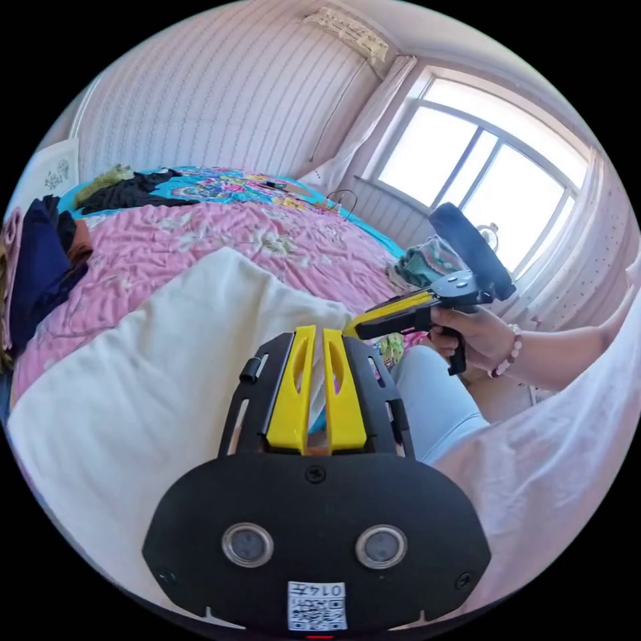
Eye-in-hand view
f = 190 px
> I'm wondering how far pixel 355,164 is from pixel 230,201. Report lengths in centimeters. Leave out the unit.
193.5
> How far do you reckon pixel 395,209 is from pixel 250,392? Report lengths in centimeters. Leave out the unit.
227.1
> Find the distance between pixel 343,197 and pixel 412,254. Report lengths in centimeters. Leave out the unit.
180.8
> Which one's further back, pixel 250,392 or pixel 230,201?
pixel 230,201
> Let me know the depth of pixel 395,209. Report lengths in centimeters. Leave out the unit.
173.3
> Say the depth of pixel 343,197. Report lengths in centimeters. Leave out the unit.
205.7
